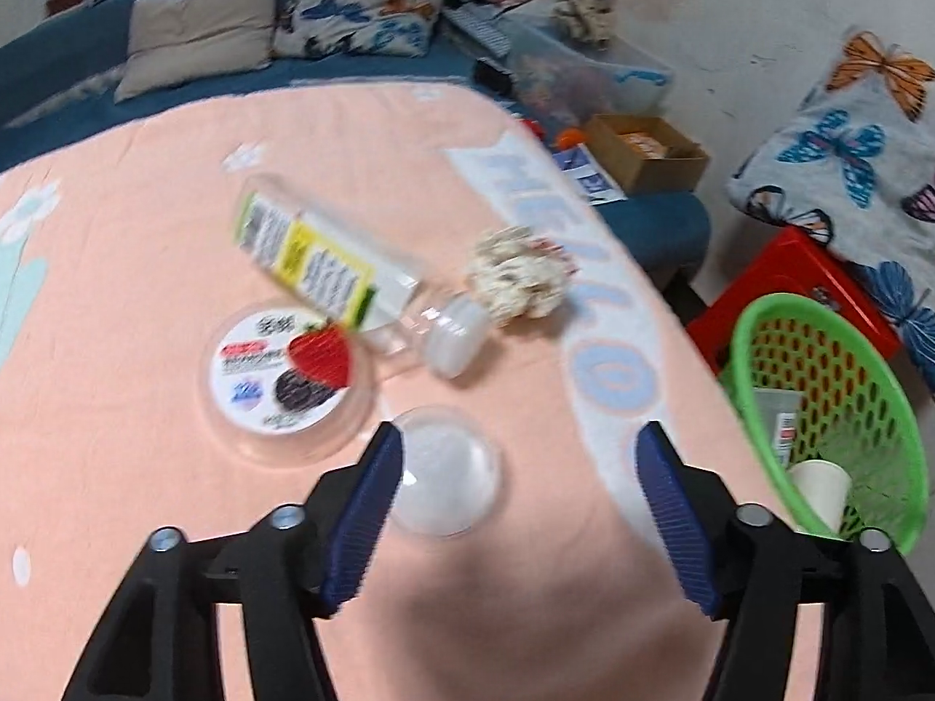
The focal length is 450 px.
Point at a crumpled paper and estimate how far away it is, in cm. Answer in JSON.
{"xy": [518, 276], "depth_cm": 24.0}
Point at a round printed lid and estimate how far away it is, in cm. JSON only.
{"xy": [285, 378], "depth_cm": 19.4}
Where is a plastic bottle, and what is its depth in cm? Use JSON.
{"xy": [343, 273], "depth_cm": 20.5}
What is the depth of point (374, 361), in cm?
23.3
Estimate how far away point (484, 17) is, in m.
1.361
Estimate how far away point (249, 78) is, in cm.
111.7
